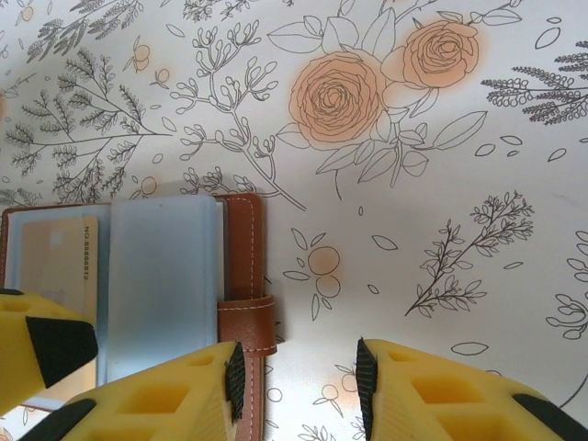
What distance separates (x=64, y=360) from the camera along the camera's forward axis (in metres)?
0.133

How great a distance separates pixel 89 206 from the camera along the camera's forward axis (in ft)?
0.558

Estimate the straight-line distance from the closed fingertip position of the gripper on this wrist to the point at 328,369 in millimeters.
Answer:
49

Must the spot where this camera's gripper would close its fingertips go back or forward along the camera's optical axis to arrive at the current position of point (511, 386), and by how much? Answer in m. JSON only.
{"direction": "back", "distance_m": 0.028}

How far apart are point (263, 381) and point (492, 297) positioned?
0.300 feet

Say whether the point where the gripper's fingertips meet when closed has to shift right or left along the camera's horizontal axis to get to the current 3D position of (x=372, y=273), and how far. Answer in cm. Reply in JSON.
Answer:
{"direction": "right", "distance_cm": 2.7}

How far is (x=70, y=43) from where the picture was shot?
0.201m

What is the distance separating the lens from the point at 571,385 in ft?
0.362

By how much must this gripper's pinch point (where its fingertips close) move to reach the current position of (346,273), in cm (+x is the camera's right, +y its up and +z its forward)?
(1.8, 1.5, 4.4)

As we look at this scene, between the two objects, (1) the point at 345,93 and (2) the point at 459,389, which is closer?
(2) the point at 459,389

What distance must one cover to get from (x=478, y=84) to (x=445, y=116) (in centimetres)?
1.6

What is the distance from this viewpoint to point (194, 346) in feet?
0.447

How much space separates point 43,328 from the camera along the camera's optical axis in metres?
0.128

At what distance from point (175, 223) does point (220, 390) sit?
3.41 inches

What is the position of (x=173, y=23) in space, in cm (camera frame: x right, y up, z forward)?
(-6.1, 9.8, 17.7)

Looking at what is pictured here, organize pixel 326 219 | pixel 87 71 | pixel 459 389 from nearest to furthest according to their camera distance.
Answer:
pixel 459 389 → pixel 326 219 → pixel 87 71

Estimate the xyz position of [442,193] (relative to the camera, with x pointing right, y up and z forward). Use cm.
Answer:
(5.2, 1.0, 12.8)

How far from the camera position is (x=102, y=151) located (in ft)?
0.608

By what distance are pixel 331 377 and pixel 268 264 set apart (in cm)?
5.0

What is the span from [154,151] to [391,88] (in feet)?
0.370

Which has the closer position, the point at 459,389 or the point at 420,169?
the point at 459,389

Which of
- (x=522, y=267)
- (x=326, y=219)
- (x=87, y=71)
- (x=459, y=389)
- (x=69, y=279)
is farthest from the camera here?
(x=87, y=71)

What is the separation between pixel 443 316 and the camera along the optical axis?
12.4 centimetres

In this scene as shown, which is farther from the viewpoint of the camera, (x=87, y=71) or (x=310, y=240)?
(x=87, y=71)

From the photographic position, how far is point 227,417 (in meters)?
0.076

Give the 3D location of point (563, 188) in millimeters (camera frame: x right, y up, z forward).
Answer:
(87, 10, 115)

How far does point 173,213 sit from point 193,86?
2.58 inches
